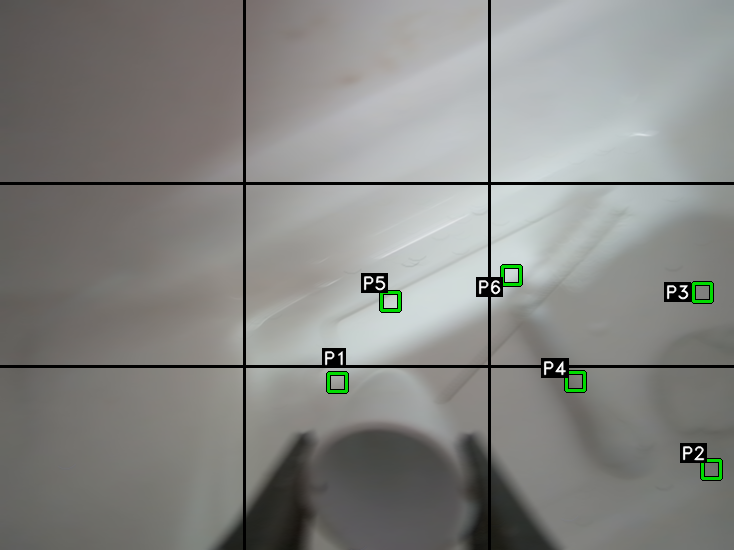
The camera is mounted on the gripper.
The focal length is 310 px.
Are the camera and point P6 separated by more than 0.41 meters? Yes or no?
No.
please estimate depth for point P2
About 0.159 meters from the camera.
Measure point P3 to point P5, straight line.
0.179 meters or so.
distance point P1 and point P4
approx 0.135 meters
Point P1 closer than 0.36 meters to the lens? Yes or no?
Yes.
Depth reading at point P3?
It's about 0.166 meters away.
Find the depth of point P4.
I'd estimate 0.166 meters.
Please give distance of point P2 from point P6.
Looks like 0.148 meters.
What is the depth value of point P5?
Close to 0.179 meters.
